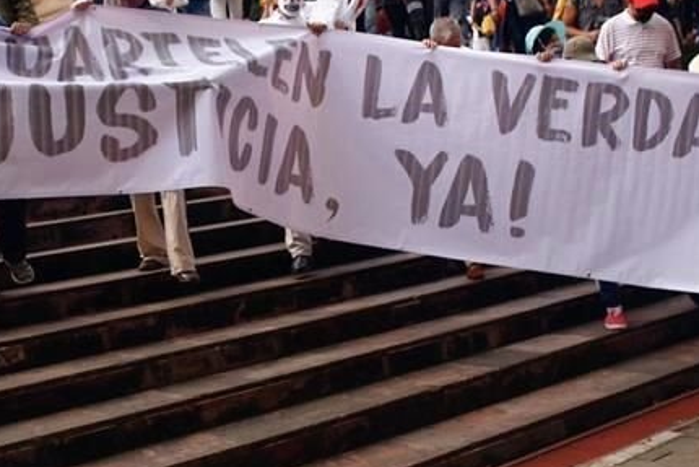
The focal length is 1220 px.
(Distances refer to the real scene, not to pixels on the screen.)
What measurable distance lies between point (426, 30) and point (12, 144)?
8.19 m

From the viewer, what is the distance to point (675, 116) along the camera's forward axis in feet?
27.7

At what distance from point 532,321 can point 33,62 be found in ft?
12.5

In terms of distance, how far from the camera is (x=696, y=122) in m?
8.42

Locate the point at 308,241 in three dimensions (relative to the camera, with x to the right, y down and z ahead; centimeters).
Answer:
(-29, 6, 864)

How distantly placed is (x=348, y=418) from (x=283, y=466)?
517mm

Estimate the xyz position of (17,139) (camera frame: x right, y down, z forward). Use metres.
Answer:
(-1.93, -0.54, 6.96)

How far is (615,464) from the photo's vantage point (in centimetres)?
691

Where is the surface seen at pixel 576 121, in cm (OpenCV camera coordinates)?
(150, -76, 839)

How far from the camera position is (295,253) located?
28.2 feet

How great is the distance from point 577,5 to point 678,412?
567 cm

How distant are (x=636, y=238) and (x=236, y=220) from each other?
299 centimetres

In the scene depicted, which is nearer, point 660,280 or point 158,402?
point 158,402

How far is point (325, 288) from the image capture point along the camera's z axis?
8.41m

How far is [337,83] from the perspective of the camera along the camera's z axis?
8.04 m

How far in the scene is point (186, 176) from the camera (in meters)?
7.29

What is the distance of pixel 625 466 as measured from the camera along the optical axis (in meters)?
6.87

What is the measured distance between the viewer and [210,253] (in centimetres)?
887

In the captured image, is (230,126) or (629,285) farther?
(629,285)

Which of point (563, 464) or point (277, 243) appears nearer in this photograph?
point (563, 464)

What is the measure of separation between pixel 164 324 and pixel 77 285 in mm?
606
